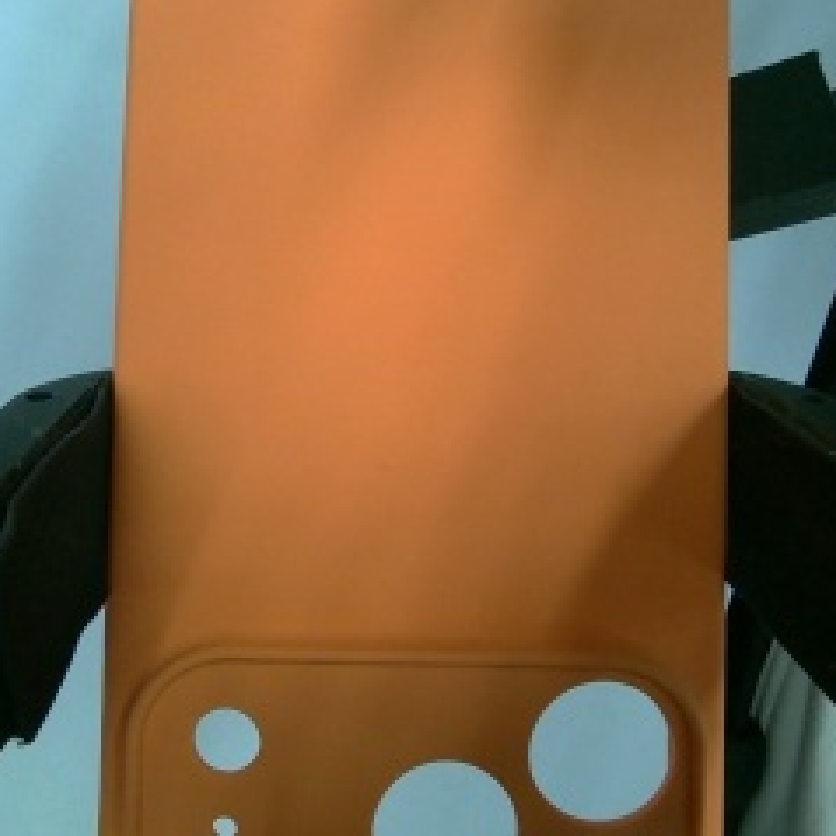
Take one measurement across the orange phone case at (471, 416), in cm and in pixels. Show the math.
Actual size ≈ 6.6 cm
Edges: (120, 416), (722, 416)
Size in the image = 722 - 120 = 602 px
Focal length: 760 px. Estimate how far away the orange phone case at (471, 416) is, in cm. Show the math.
Depth = focal length * actual size / size in the image = 760 * 6.6 / 602 = 8.3 cm
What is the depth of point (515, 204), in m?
0.083
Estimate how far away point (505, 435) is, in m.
0.082
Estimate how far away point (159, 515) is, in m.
0.082
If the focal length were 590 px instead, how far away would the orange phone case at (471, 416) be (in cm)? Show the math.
Depth = focal length * actual size / size in the image = 590 * 6.6 / 602 = 6.5 cm
